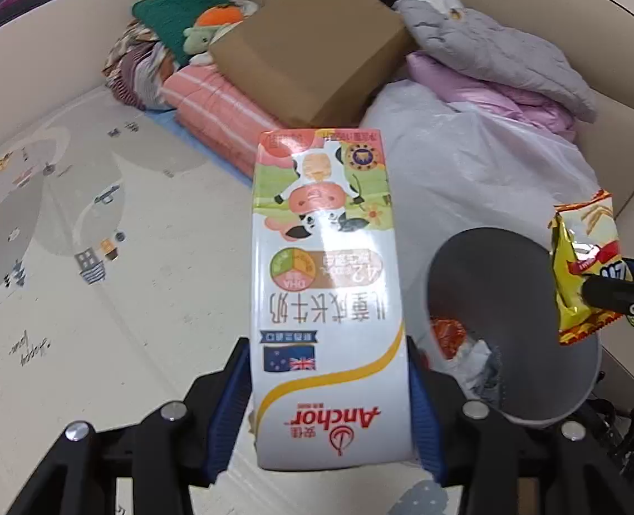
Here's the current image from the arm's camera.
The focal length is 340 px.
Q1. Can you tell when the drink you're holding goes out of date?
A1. No, I can't tell from here.

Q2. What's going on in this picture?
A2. A black gripper holds an upside-down Anchor milk carton above a pale, patterned mat, with a grey bin, a yellow snack packet, a brown box and some folded fabrics nearby.

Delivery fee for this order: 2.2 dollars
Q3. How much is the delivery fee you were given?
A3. The delivery fee is 2.2 dollars.

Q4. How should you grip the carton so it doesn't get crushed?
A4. Gently, by its sides, with light pressure.

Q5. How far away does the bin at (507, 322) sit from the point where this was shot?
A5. 436 millimetres.

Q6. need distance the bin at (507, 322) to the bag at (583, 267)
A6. 329 millimetres.

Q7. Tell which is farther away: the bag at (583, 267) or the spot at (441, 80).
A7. The spot at (441, 80).

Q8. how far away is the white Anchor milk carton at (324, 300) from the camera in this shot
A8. 102 millimetres.

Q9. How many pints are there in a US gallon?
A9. There are eight pints in a US gallon.

